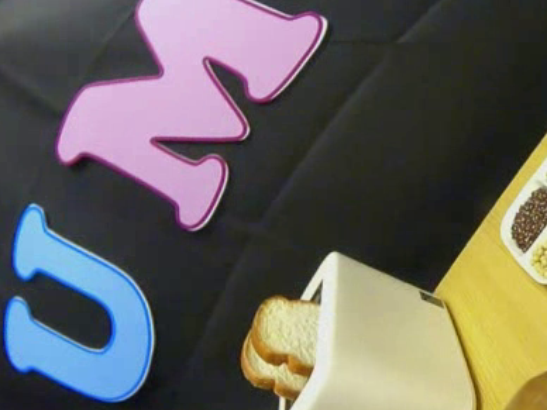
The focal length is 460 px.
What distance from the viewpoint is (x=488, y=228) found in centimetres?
50.4

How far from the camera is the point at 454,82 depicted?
1.929 ft

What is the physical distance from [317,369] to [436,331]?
14.3 centimetres

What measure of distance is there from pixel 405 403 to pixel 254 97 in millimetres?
473

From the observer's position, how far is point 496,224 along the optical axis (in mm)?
493

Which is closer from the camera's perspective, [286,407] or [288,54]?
[286,407]

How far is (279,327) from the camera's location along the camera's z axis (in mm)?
383

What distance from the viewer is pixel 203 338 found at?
2.213 feet

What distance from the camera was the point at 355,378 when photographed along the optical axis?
1.062ft

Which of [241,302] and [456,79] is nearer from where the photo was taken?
[456,79]

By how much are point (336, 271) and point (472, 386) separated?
18.8 centimetres

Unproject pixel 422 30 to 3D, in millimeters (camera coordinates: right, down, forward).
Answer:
(180, -287, 584)

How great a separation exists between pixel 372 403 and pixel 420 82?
0.479 metres

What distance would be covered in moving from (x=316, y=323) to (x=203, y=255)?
0.299 m

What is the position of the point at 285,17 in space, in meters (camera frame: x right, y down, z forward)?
(-0.016, -0.294, 0.602)

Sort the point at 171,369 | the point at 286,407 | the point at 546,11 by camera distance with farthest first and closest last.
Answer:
the point at 171,369 > the point at 546,11 > the point at 286,407

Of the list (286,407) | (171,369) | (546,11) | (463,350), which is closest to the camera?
(286,407)

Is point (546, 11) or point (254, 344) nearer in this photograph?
point (254, 344)

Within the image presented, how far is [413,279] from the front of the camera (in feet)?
2.073

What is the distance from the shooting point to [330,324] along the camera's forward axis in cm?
36.1

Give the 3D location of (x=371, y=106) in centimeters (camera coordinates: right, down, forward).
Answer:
(12.5, -15.4, 60.5)

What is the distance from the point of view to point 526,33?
1.853 feet

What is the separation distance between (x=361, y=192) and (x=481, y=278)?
22.6 cm
